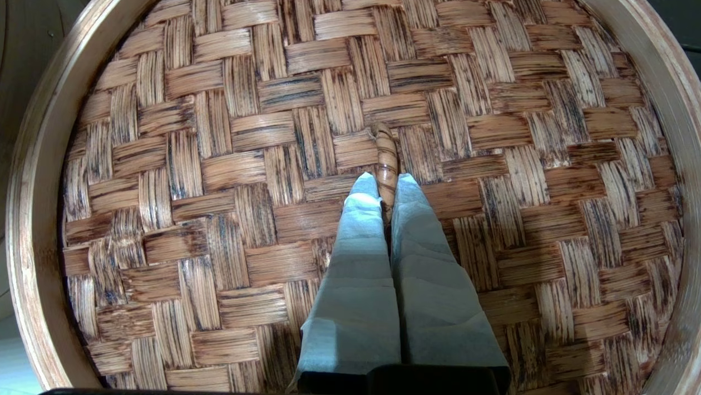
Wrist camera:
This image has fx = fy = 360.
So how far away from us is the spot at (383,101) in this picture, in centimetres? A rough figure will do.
approx. 14 cm
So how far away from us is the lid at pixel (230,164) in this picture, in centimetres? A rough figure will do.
approx. 14 cm
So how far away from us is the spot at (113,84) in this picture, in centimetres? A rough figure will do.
approx. 15 cm
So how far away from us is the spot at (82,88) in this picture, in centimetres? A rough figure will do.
approx. 15 cm
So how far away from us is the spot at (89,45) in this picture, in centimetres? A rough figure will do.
approx. 15 cm
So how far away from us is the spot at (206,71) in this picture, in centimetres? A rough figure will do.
approx. 15 cm
